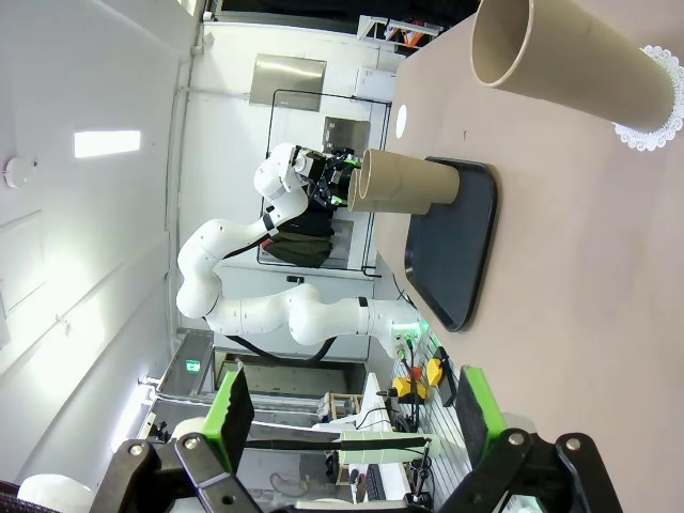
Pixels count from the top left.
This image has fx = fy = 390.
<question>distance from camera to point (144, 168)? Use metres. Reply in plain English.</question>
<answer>Judging by eye, point (144, 168) is 3.2 m from the camera.</answer>
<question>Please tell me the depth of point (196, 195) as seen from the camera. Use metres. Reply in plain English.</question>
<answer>Point (196, 195) sits 4.2 m from the camera.</answer>
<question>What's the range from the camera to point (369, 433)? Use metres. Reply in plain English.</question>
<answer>In camera coordinates, point (369, 433) has a depth of 0.9 m.</answer>
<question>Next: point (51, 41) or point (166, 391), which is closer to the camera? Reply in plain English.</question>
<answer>Of point (51, 41) and point (166, 391), the lower depth value goes to point (51, 41).</answer>
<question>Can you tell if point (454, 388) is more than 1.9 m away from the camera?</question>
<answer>no</answer>
